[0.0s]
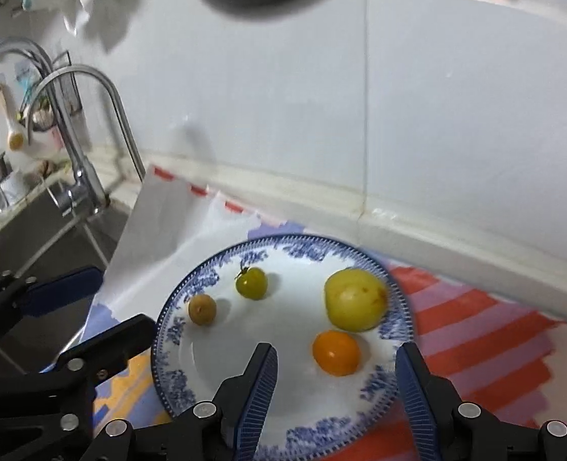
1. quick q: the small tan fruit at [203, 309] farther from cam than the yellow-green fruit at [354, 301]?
yes
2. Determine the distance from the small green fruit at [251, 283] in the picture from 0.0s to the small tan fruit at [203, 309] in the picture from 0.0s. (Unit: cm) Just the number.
4.8
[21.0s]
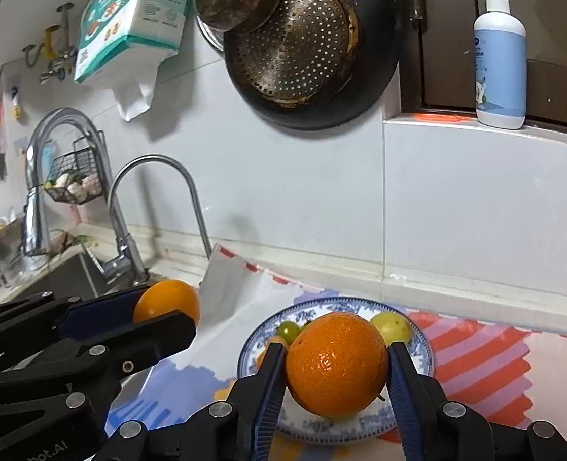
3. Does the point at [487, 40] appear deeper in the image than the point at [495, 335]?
no
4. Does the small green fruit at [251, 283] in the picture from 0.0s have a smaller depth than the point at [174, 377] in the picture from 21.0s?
yes
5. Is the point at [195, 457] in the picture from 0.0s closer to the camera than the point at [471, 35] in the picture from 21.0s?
yes
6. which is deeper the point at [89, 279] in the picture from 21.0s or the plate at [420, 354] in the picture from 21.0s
point at [89, 279] in the picture from 21.0s
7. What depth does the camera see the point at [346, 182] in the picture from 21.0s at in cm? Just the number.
37.8
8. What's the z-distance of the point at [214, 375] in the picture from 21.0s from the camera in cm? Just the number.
33.7
